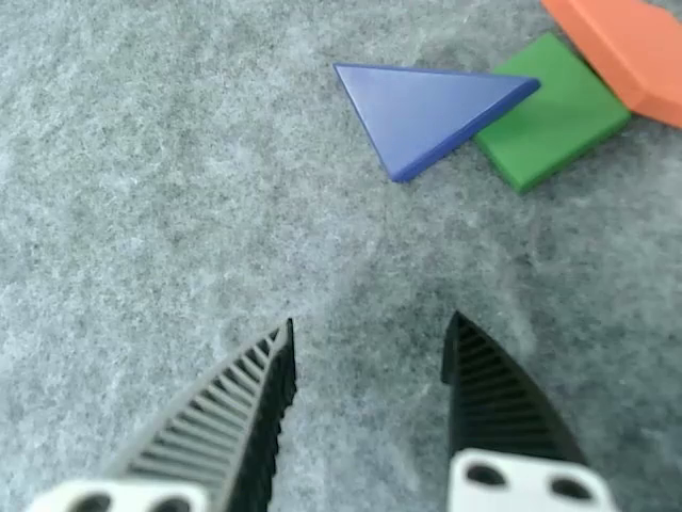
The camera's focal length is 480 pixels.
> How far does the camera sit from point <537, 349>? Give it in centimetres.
I'd estimate 13.8 centimetres.
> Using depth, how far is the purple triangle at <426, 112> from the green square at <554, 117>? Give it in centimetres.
3.6 centimetres
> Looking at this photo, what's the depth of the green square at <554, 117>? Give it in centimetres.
About 13.8 centimetres from the camera.
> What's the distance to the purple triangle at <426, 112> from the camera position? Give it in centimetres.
Maybe 14.3 centimetres.
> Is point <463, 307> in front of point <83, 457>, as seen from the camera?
yes
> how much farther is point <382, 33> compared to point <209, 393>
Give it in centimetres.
Point <382, 33> sits 7.3 centimetres further back.
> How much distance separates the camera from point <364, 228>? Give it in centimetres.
Around 15.8 centimetres.
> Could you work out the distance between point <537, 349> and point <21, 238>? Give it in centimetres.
Around 19.6 centimetres, point to point.
